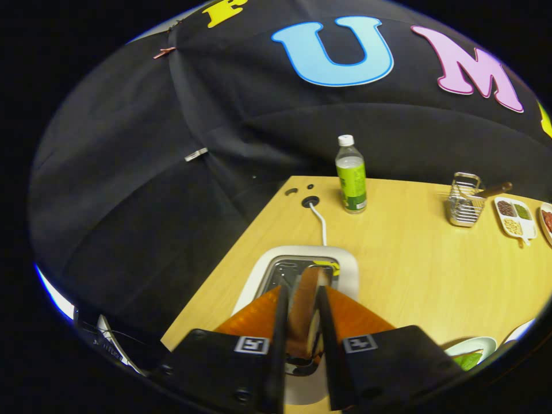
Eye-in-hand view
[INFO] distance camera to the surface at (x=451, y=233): 27.1 centimetres
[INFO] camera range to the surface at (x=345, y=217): 43.1 centimetres
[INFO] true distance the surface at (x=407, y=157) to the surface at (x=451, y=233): 28.8 centimetres
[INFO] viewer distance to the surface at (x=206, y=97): 59.7 centimetres
